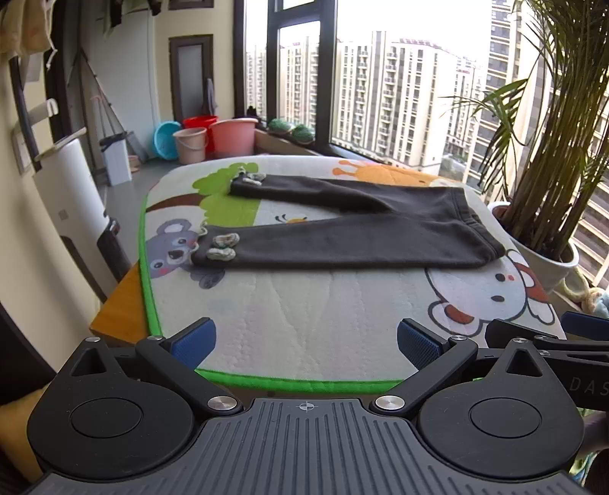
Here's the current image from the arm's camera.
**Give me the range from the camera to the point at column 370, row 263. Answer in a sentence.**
The point at column 370, row 263 has a depth from the camera of 0.35 metres.

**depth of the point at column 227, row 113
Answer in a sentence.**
From the viewpoint of this photo, the point at column 227, row 113 is 2.58 metres away.

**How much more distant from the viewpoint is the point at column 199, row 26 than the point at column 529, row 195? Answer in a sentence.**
The point at column 199, row 26 is farther from the camera than the point at column 529, row 195 by 1.34 metres.

